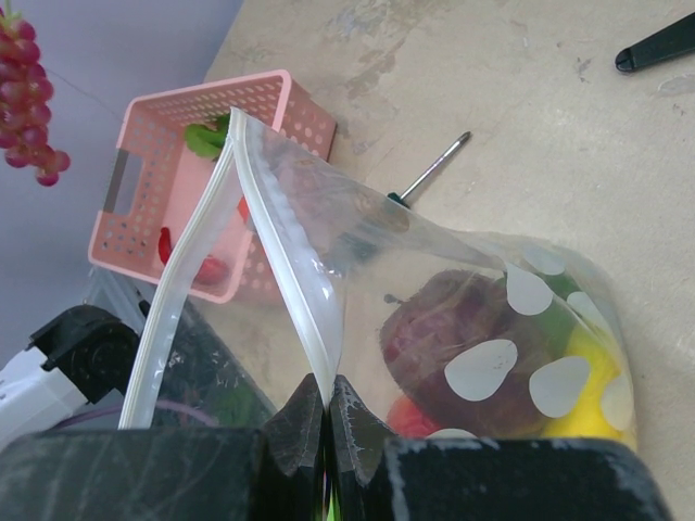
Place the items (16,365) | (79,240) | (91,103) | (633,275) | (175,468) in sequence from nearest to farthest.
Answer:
(175,468), (633,275), (16,365), (91,103), (79,240)

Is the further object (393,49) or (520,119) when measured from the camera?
(393,49)

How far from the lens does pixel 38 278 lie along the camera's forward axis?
660 mm

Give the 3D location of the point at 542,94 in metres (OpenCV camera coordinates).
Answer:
(0.144, -0.123, 0.354)

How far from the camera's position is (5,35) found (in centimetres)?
33.8

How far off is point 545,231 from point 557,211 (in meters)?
0.016

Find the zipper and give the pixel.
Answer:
(285, 239)

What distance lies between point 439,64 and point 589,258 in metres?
0.216

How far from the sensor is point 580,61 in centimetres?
34.3

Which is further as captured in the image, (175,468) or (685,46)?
(685,46)

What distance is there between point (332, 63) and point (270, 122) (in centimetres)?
9.1

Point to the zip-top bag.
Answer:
[452, 261]

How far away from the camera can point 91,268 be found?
0.707 meters

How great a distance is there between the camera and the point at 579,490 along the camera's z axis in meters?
0.032

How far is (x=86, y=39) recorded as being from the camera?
56.0 centimetres

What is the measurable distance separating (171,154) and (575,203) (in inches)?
19.80

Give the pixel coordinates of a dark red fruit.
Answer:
(441, 327)

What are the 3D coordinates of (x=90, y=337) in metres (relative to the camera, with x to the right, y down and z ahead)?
(-0.226, 0.067, 0.405)

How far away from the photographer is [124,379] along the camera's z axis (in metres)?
0.425

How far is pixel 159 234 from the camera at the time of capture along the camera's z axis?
2.051 feet
